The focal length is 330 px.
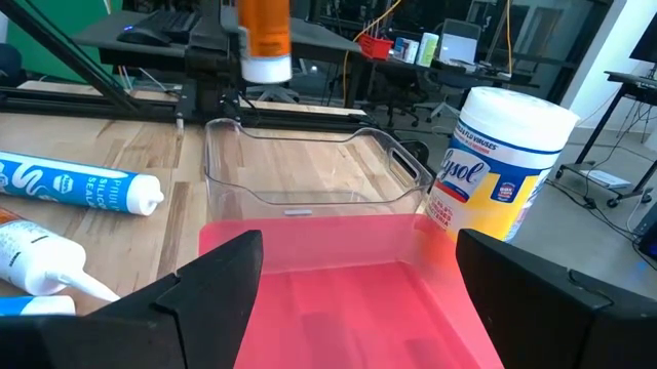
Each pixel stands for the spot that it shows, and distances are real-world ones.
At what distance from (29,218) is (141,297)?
1.360 ft

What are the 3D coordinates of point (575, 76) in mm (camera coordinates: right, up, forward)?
(3081, 1428, 4260)

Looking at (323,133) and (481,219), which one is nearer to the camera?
(481,219)

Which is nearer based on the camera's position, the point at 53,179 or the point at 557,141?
the point at 557,141

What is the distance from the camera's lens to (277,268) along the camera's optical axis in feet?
1.180

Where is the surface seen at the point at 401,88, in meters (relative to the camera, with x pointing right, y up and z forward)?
(0.686, 1.014, 3.438)

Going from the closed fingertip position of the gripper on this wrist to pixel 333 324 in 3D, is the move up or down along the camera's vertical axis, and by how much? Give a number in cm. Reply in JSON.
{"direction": "down", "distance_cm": 11.1}

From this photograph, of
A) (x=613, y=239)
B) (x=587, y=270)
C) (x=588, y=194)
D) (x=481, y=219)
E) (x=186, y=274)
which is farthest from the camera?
(x=588, y=194)

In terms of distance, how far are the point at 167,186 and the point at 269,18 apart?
273 mm

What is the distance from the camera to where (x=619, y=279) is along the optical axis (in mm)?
1892

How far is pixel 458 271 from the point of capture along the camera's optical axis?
1.167ft

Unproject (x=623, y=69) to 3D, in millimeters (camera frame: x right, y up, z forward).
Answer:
(3552, 1460, 4093)

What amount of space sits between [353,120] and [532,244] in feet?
5.818

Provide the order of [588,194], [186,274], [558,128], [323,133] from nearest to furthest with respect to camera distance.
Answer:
[186,274], [558,128], [323,133], [588,194]

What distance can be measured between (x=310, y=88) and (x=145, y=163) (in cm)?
344.6

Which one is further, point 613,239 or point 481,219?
point 613,239

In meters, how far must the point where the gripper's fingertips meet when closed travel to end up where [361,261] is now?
0.294

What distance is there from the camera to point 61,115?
0.572m

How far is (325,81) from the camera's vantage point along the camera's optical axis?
3.757 metres

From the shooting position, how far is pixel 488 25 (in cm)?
373.8

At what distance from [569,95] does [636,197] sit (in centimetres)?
201.7

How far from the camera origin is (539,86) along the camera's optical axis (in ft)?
14.307

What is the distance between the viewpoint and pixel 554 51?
4.305 metres

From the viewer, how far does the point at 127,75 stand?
2.661 ft

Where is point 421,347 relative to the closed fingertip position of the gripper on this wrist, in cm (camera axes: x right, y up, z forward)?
(7.0, -13.2, 20.3)

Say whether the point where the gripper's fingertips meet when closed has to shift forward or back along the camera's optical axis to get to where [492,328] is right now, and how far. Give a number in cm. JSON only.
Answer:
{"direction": "back", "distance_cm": 2.1}

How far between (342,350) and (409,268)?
14.3 centimetres
